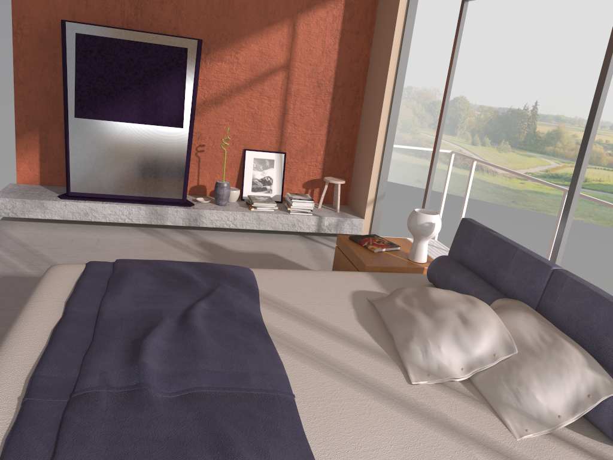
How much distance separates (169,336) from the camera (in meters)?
2.12

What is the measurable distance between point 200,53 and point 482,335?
3893 millimetres

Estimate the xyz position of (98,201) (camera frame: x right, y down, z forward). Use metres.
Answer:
(-1.97, -0.27, 5.03)

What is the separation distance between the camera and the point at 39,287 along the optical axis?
249 cm

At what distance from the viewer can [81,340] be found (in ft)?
6.73

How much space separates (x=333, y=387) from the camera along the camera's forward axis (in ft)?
6.50

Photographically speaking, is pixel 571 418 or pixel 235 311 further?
pixel 235 311

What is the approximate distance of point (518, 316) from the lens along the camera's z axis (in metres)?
2.30

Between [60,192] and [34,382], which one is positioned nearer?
[34,382]

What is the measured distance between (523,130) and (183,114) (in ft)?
59.6

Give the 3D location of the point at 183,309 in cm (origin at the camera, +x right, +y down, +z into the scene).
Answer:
(-55, 35, 236)

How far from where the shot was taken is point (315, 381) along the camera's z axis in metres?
2.01

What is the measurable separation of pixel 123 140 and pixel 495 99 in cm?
1845

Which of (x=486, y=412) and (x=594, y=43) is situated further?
(x=594, y=43)

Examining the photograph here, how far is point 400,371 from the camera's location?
215 centimetres

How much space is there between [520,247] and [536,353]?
789 millimetres

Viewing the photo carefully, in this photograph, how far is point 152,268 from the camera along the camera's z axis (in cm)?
280

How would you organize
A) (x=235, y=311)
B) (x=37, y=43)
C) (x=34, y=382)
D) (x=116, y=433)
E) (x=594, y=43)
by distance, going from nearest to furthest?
(x=116, y=433), (x=34, y=382), (x=235, y=311), (x=37, y=43), (x=594, y=43)

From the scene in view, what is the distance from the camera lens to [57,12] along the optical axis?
4.92 m

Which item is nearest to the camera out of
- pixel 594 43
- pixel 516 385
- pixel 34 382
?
pixel 34 382

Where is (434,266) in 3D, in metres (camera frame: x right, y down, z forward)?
(0.75, 0.21, 3.09)

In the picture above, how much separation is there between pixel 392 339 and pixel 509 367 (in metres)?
0.53

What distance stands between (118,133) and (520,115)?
1855cm
